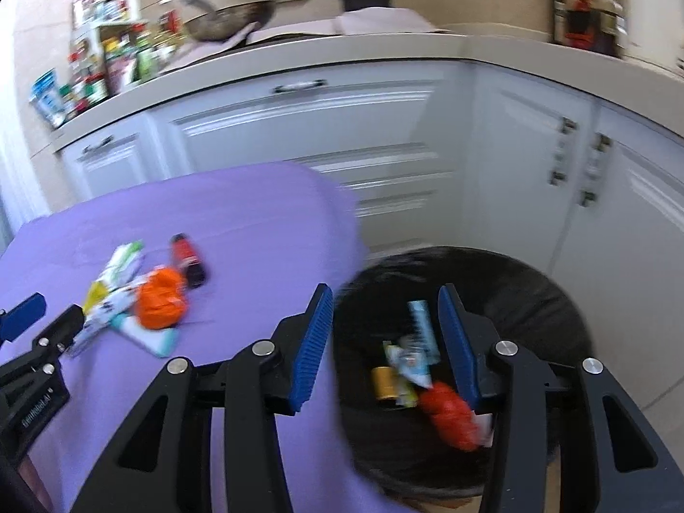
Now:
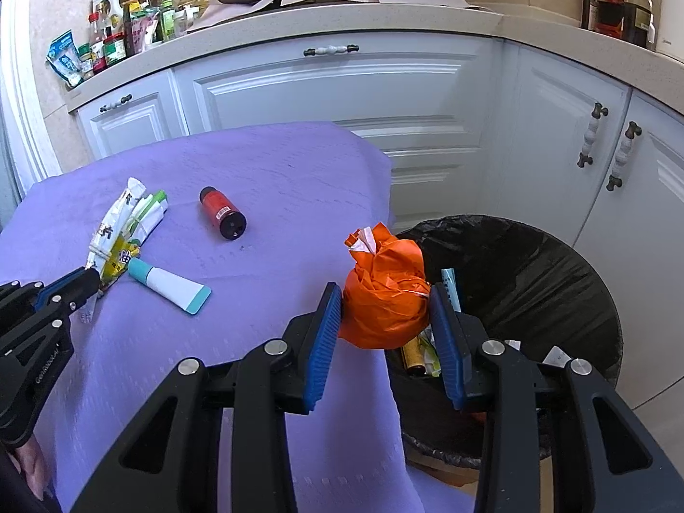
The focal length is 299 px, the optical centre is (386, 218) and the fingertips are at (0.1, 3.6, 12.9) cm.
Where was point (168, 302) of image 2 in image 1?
[141, 347]
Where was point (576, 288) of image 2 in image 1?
[545, 312]
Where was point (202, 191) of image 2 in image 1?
[174, 238]
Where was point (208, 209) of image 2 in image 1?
[178, 257]
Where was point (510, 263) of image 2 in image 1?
[477, 291]
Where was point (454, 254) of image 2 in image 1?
[420, 286]
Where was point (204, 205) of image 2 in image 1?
[175, 252]
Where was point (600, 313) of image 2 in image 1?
[572, 335]
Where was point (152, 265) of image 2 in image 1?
[128, 314]
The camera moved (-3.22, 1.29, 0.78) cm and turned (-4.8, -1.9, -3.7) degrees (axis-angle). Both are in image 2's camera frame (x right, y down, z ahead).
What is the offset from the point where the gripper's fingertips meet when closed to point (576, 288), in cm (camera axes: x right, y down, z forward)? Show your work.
Same point in image 1: (545, 312)
Lens distortion: too large to triangulate
Estimated depth ≈ 27.6 cm
Right of the camera ≈ 21.1 cm
Down from the camera ≈ 7.7 cm
From the fingertips = (right, down, depth) - fingertips = (21.1, 7.7, 27.6) - (0.1, 3.6, 12.9) = (21.0, 4.1, 14.7) cm
Between the fingers? no
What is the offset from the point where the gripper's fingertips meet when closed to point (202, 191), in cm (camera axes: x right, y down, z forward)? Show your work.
Same point in image 1: (174, 238)
Lens distortion: too large to triangulate
Estimated depth ≈ 23.6 cm
Right of the camera ≈ -16.9 cm
Down from the camera ≈ -2.6 cm
From the fingertips = (right, down, depth) - fingertips = (-16.9, -2.6, 23.6) - (0.1, 3.6, 12.9) = (-17.0, -6.2, 10.7) cm
Between the fingers? no
